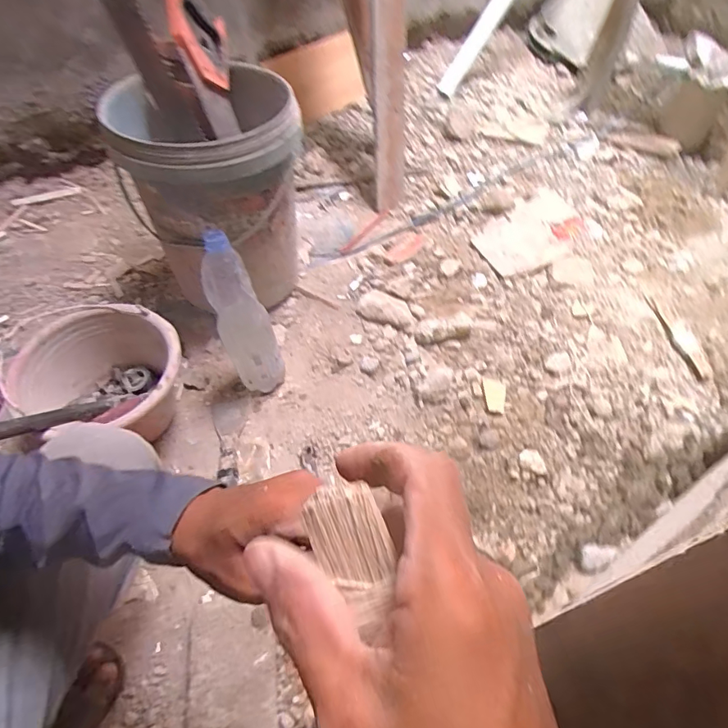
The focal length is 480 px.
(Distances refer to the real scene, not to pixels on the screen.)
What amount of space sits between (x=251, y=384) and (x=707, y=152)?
1.45m

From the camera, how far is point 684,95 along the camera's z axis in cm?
131.1

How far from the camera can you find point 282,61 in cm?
137.2

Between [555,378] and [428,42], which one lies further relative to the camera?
[428,42]

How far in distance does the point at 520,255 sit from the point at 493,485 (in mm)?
571

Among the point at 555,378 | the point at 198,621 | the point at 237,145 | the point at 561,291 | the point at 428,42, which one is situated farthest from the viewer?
the point at 428,42

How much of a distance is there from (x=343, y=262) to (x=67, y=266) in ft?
2.14

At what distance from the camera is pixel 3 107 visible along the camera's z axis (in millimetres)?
1128

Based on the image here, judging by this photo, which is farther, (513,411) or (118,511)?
(513,411)

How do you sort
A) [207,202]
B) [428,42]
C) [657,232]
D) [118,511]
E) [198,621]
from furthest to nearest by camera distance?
1. [428,42]
2. [657,232]
3. [207,202]
4. [198,621]
5. [118,511]

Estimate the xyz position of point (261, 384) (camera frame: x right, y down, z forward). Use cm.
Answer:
(-19.2, 3.7, 89.7)

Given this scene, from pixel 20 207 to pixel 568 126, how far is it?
152.5 centimetres

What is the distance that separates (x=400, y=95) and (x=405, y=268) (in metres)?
0.41

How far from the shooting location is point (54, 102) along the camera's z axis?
115.9 centimetres

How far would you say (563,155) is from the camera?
4.476ft

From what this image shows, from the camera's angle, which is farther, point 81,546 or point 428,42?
point 428,42

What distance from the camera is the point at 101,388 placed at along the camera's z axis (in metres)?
0.92

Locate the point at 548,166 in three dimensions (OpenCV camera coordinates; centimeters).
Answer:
(51.8, -55.7, 133.6)

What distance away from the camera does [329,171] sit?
4.379ft

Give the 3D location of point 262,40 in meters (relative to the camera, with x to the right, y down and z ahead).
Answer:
(-0.280, -0.895, 1.312)

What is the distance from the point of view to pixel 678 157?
134.2cm

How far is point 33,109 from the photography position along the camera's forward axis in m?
1.16

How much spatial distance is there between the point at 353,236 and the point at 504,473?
0.68 metres
